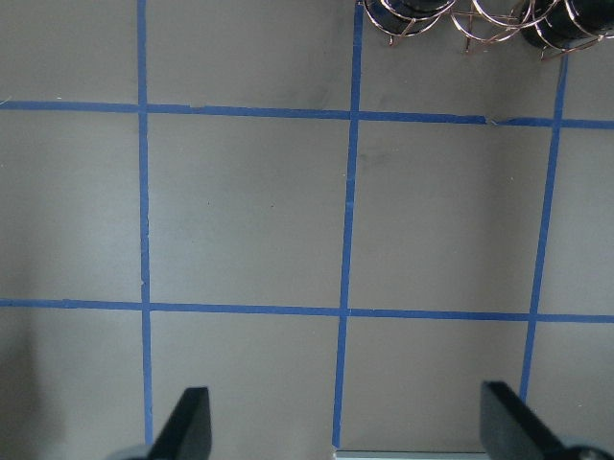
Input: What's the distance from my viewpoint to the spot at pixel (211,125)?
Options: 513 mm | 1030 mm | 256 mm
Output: 513 mm
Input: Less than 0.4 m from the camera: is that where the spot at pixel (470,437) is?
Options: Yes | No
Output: No
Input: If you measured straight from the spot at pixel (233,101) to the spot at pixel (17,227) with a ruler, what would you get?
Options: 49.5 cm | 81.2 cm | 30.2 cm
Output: 30.2 cm
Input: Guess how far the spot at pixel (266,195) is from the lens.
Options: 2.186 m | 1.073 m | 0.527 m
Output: 0.527 m
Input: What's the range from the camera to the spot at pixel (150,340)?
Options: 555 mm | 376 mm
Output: 555 mm
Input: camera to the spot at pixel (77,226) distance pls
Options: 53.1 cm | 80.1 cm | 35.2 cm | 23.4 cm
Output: 53.1 cm
